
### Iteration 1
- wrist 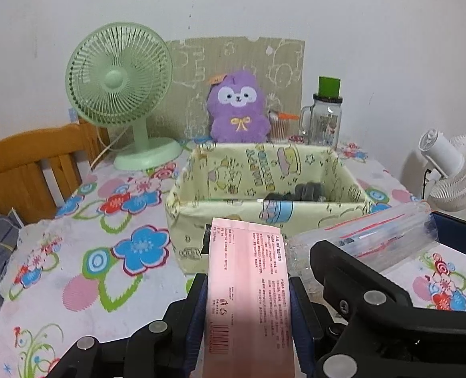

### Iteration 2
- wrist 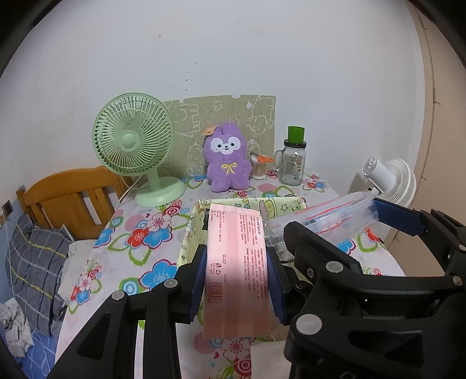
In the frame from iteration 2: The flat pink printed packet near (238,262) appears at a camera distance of 4 inches.

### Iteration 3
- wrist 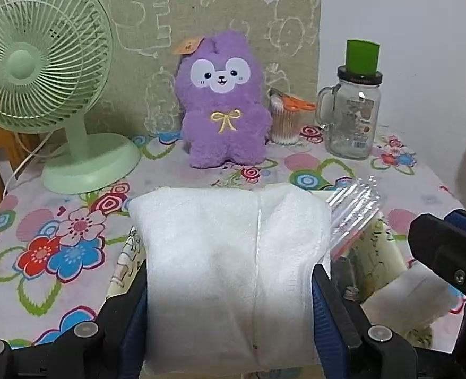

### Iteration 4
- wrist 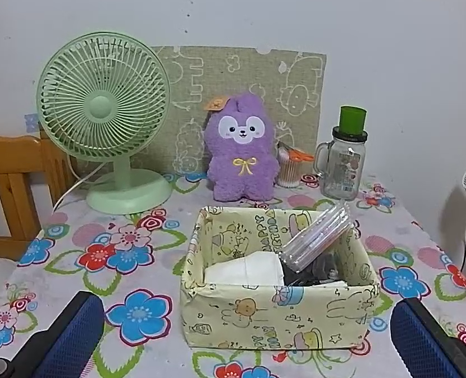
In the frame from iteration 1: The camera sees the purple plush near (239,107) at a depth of 21 inches.
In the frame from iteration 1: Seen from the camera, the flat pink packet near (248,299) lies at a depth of 4 inches.
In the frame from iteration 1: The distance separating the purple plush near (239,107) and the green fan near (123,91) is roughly 10 inches.
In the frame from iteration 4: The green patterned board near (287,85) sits 28 inches from the camera.
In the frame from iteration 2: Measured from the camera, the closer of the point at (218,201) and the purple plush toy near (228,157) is the point at (218,201).
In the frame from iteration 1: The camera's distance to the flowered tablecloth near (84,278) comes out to 10 inches.
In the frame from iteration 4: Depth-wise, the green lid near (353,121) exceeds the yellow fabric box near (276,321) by 12 inches.
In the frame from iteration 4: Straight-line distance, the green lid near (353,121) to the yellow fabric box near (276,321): 17 inches.
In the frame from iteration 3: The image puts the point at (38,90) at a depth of 13 inches.
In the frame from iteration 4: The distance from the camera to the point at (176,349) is 14 inches.
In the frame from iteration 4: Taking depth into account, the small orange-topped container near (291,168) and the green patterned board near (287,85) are 7 inches apart.
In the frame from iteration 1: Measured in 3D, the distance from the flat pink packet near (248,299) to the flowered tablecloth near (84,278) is 10 inches.
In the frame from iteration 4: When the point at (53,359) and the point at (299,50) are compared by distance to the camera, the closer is the point at (53,359).
